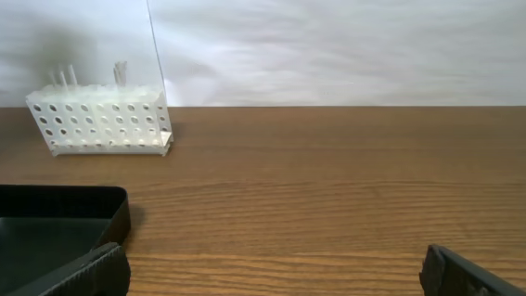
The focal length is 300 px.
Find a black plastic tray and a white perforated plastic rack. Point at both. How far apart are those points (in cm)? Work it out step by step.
Black plastic tray: pixel (45, 223), depth ≈ 34.1 cm
White perforated plastic rack: pixel (96, 119), depth ≈ 43.2 cm
Offset in the image plane ≈ 13.4 cm
Depth offset = 43.2 - 34.1 = 9.1 cm
Straight-line distance = sqrt(offset in the image plane^2 + depth offset^2) = sqrt(13.4^2 + 9.1^2) = 16.2 cm
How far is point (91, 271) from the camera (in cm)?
8.3
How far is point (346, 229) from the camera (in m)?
0.340
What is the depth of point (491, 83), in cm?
60.4
